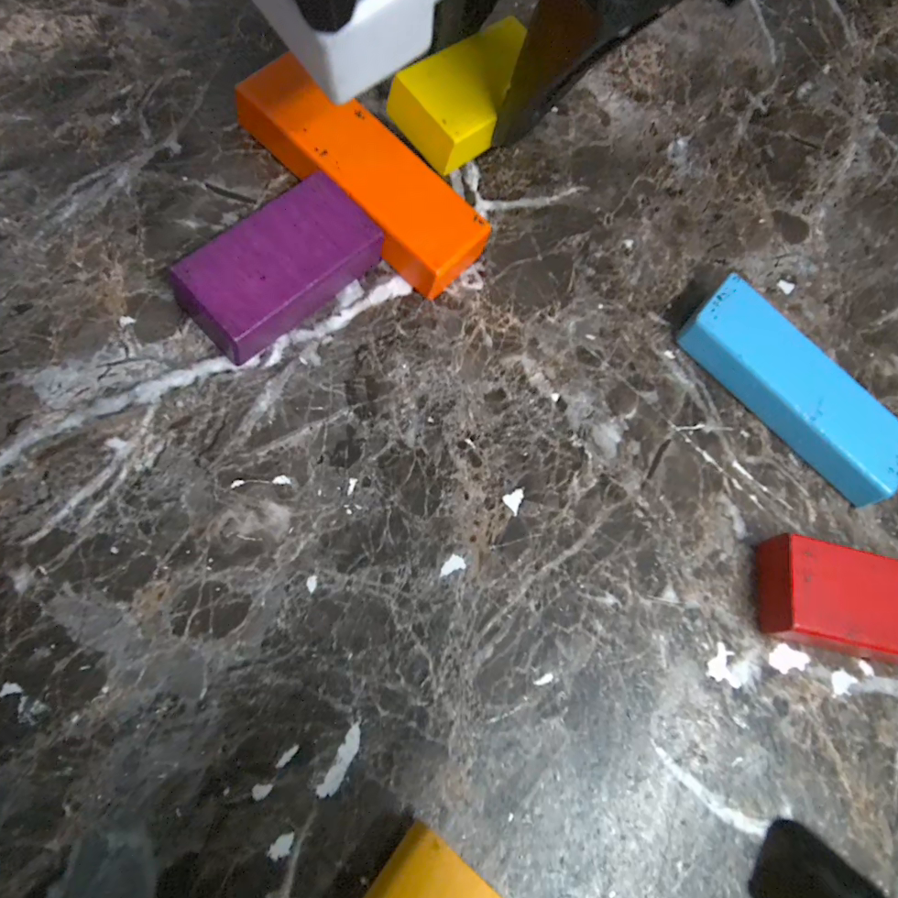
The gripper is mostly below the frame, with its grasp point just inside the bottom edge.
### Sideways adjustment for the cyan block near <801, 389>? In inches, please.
About 4.9 in to the right, I think.

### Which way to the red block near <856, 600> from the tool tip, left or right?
Easy: right.

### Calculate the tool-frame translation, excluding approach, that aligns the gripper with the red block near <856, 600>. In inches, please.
It's 5.1 in to the right and 1.0 in down in the gripper's frame.

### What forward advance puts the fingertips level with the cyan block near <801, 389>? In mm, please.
Something like 143 mm.

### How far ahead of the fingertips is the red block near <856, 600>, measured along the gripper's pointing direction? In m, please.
About 0.095 m.

